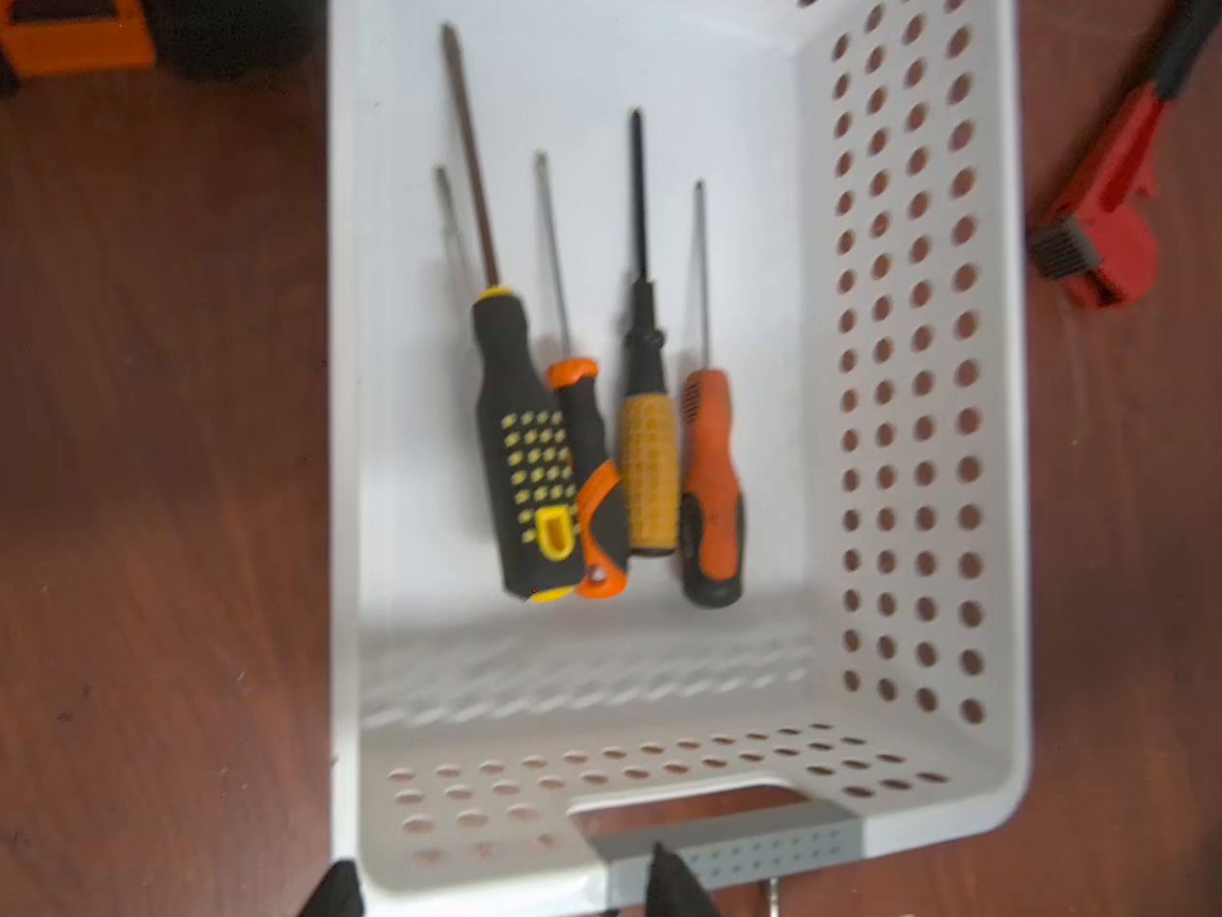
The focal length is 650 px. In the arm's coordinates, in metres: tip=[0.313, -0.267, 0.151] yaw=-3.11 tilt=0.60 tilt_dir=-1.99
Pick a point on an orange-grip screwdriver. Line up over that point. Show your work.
Orange-grip screwdriver: pixel (708, 494)
Spot straight below the gripper: (394, 685)
Gap right in the image ≈ 0.114 m
Gap up in the image ≈ 0.063 m
Image right, in the arm's axes = (cos(yaw), sin(yaw)) = (cos(-3.11), sin(-3.11)) = (-1.000, -0.032)
Image up, in the arm's axes = (-sin(yaw), cos(yaw)) = (0.032, -1.000)
Move = gap right · image right + gap up · image up = 0.114 · (-1.000, -0.032) + 0.063 · (0.032, -1.000) = (-0.112, -0.067) m
Goal = tip + move = (0.313, -0.267) + (-0.112, -0.067) = (0.201, -0.334) m
Length of the move = √((-0.112)² + (-0.067)²) = 0.131 m
Lined up to begin with (within 0.02 m)? 0.131 ≥ 0.02, so no
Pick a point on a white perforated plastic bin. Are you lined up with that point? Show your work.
White perforated plastic bin: pixel (805, 43)
Spot straight below the gripper: (394, 685)
Gap right in the image ≈ 0.174 m
Gap up in the image ≈ 0.249 m
Image right, in the arm's axes = (cos(yaw), sin(yaw)) = (cos(-3.11), sin(-3.11)) = (-1.000, -0.032)
Image up, in the arm's axes = (-sin(yaw), cos(yaw)) = (0.032, -1.000)
Move = gap right · image right + gap up · image up = 0.174 · (-1.000, -0.032) + 0.249 · (0.032, -1.000) = (-0.166, -0.255) m
Goal = tip + move = (0.313, -0.267) + (-0.166, -0.255) = (0.147, -0.522) m
Length of the move = √((-0.166)² + (-0.255)²) = 0.304 m
Lined up (within 0.02 m)? 0.304 ≥ 0.02, so no
